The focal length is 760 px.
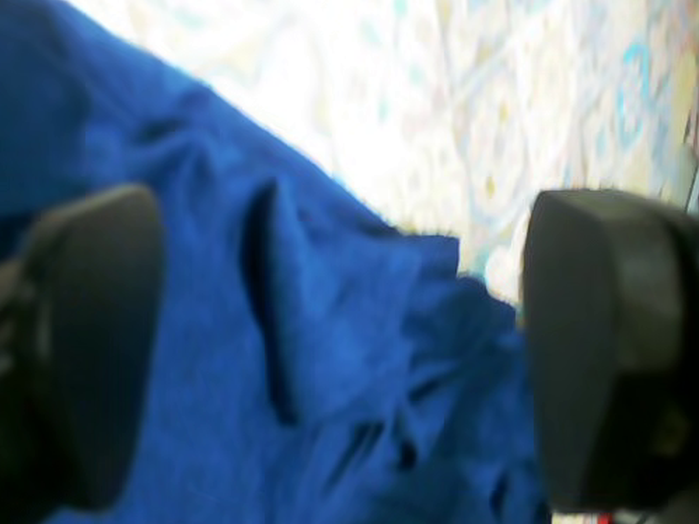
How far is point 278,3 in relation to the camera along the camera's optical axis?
27.3cm

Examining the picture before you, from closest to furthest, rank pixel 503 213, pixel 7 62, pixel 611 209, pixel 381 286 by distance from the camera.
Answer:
pixel 611 209 → pixel 7 62 → pixel 381 286 → pixel 503 213

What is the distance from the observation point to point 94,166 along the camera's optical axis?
7.28 inches

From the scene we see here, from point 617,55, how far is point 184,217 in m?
0.490

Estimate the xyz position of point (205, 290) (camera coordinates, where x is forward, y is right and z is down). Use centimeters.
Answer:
(21.9, -4.1, 0.8)

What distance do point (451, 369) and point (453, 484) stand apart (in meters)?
0.069

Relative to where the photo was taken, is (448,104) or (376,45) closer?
(376,45)

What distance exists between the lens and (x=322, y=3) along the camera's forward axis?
0.965 ft

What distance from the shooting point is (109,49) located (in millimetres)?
205

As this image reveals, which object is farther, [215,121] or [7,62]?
[215,121]

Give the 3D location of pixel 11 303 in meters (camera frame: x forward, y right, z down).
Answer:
(0.082, -0.036, 0.004)

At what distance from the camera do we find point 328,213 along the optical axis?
0.306 meters

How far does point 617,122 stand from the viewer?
62.3cm

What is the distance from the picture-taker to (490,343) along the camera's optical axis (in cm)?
40.9

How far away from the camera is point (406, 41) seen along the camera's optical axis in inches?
13.70

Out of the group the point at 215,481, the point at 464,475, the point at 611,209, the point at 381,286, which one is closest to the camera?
the point at 611,209

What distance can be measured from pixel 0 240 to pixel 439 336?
0.780 feet

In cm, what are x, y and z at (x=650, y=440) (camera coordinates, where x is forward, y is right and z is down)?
(8.2, 3.3, 2.0)

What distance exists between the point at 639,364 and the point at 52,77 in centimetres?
14.9

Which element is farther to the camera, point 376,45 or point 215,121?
point 376,45

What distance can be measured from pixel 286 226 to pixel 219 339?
4.1cm

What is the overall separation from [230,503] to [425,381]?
143 millimetres

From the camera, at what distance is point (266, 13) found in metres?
0.269
